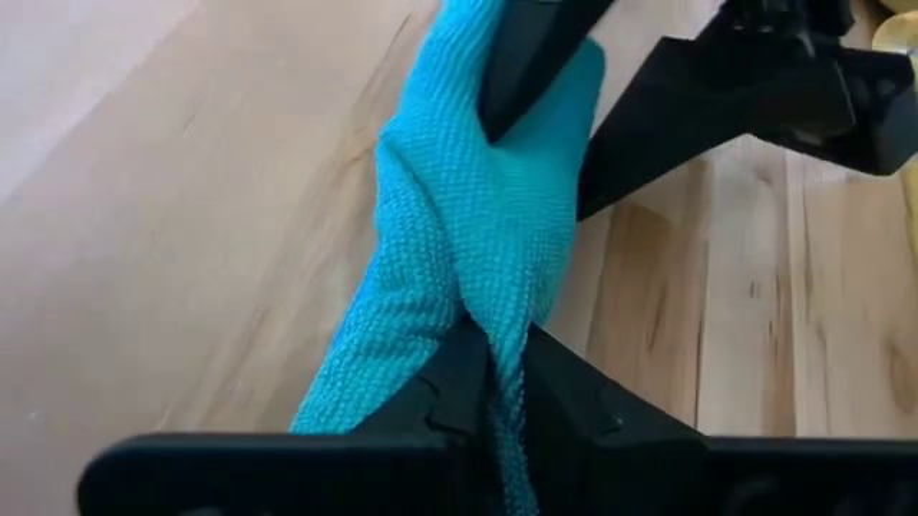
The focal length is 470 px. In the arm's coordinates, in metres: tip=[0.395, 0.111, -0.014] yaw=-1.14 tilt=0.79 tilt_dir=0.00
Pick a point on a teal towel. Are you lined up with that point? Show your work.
Teal towel: at (474, 244)
Going straight down, the gripper lands at: (489, 349)
Error right in the image ≈ -0.010 m
Error up in the image ≈ 0.021 m
Image right, in the arm's axes = (cos(yaw), sin(yaw)) = (cos(-1.14), sin(-1.14)) = (0.418, -0.909)
Image up, in the arm's axes = (-sin(yaw), cos(yaw)) = (0.909, 0.418)
Move = error right × image right + error up × image up = -0.010 × (0.418, -0.909) + 0.021 × (0.909, 0.418) = (0.015, 0.018) m
Goal = tip + move = (0.395, 0.111) + (0.015, 0.018) = (0.410, 0.129) m
Length of the move = √(0.015² + 0.018²) = 0.023 m
Lined up (within 0.02 m)? 0.023 ≥ 0.02, so no
